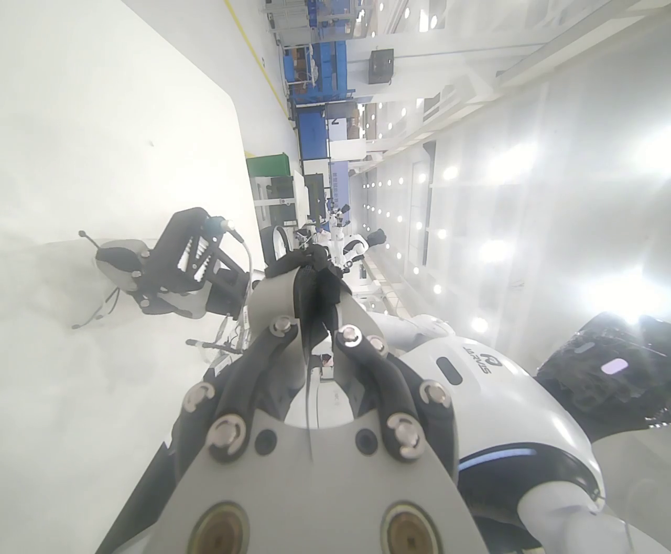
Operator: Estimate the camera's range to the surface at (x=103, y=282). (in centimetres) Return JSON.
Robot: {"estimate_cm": 28}
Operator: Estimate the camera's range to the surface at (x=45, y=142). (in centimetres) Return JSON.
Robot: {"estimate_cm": 23}
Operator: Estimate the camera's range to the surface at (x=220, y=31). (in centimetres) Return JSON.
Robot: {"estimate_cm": 237}
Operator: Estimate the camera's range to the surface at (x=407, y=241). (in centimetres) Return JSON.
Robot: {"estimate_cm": 699}
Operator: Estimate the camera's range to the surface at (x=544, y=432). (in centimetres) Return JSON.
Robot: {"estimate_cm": 34}
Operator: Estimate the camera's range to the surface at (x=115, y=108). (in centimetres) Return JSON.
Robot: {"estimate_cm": 31}
